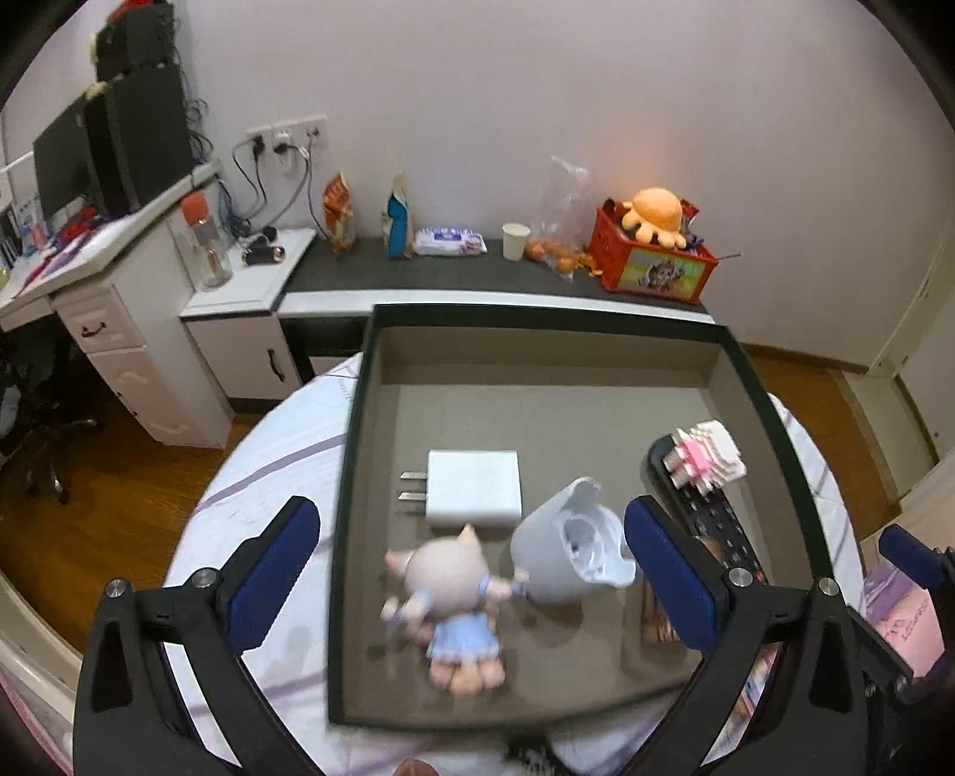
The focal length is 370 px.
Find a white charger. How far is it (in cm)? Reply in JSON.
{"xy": [472, 486], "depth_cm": 18.8}
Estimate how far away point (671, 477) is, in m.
0.199
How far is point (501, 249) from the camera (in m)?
0.990
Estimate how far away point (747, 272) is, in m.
1.066
